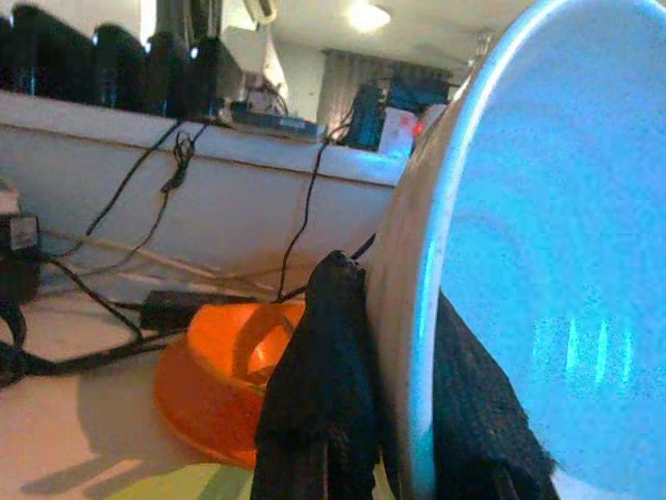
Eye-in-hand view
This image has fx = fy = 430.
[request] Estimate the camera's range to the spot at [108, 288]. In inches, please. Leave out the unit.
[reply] 20.2
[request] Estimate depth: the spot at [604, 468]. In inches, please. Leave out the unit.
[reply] 5.3
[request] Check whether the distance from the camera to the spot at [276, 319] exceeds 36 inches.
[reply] no
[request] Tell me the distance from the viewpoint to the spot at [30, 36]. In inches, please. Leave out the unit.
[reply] 19.6
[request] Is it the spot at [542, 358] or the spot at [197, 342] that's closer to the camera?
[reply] spot at [542, 358]
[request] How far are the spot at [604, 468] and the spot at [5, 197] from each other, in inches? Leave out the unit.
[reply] 22.0
